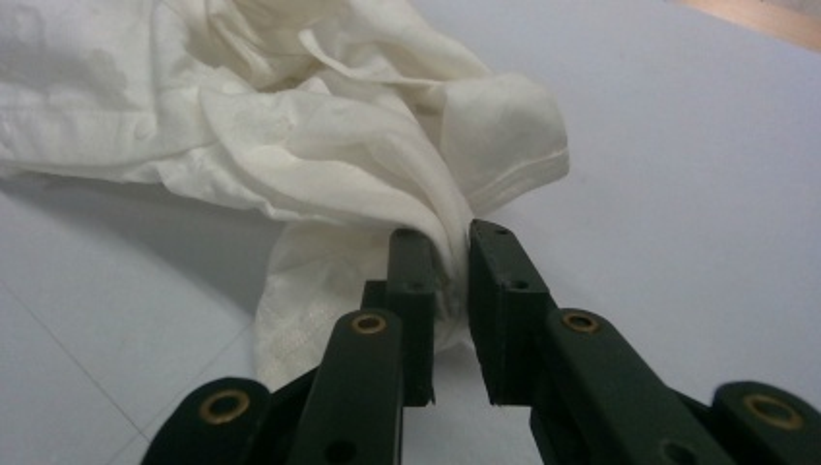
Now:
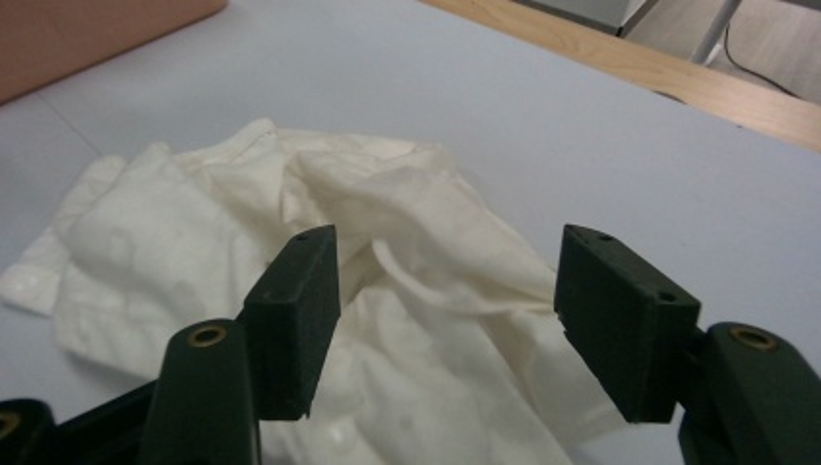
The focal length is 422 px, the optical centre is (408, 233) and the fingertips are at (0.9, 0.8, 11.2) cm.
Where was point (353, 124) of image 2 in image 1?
out of view
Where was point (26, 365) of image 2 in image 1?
out of view
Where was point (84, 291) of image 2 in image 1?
[3, 95]
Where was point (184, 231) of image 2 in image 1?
[100, 8]
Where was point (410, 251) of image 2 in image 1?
[334, 30]
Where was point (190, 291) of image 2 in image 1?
[108, 59]
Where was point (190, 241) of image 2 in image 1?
[107, 16]
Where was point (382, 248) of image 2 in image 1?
[308, 37]
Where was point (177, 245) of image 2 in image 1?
[92, 19]
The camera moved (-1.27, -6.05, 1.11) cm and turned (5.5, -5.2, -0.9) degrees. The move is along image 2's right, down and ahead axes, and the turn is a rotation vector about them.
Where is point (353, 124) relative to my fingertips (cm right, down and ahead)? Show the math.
In image 1: out of view, so can't triangulate
Estimated depth ≈ 28.9 cm
Right of the camera = (x - centre x) × depth / focal length = (353 - 408) × 28.9 / 422 = -3.8 cm
Down from the camera = (y - centre y) × depth / focal length = (124 - 233) × 28.9 / 422 = -7.5 cm
From the fingertips = (right, down, depth) - fingertips = (-3.8, -7.5, 28.9) - (0.9, 0.8, 11.2) = (-4.7, -8.3, 17.7) cm
Between the fingers? no
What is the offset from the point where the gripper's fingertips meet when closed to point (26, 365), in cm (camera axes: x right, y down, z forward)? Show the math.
In image 1: out of view, so can't triangulate
Estimated depth ≈ 18.9 cm
Right of the camera ≈ -17.3 cm
Down from the camera ≈ 6.0 cm
From the fingertips = (right, down, depth) - fingertips = (-17.3, 6.0, 18.9) - (0.9, 0.8, 11.2) = (-18.2, 5.2, 7.7) cm
Between the fingers? no
